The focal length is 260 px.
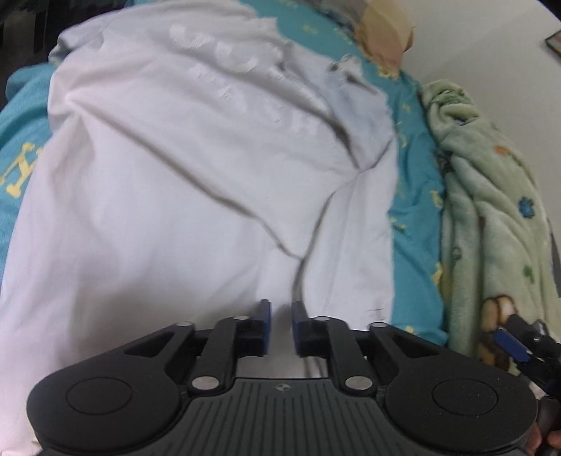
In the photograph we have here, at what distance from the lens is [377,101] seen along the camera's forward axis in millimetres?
362

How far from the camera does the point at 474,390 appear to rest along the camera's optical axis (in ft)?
0.15

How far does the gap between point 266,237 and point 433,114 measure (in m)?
0.79

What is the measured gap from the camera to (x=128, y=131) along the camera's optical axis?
162 millimetres

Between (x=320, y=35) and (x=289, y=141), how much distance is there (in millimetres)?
477

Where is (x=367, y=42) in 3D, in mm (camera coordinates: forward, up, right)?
(678, 709, 297)

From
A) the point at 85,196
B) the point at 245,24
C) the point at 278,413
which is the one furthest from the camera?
the point at 245,24

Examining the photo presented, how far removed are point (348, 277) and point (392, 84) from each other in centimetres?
77.6

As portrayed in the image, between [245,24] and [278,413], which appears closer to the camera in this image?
[278,413]

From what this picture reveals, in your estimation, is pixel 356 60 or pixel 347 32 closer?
pixel 356 60

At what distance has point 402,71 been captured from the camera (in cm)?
83.2

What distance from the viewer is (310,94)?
274 mm

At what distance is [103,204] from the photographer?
0.14m

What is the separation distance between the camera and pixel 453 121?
0.62m

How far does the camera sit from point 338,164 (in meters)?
0.27

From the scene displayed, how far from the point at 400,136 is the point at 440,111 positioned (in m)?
0.33

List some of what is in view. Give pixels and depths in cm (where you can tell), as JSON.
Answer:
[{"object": "white T-shirt", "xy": [193, 175], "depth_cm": 18.3}, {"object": "teal bed sheet", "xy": [414, 228]}]

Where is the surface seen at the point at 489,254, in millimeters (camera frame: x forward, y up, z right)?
(328, -17, 337)
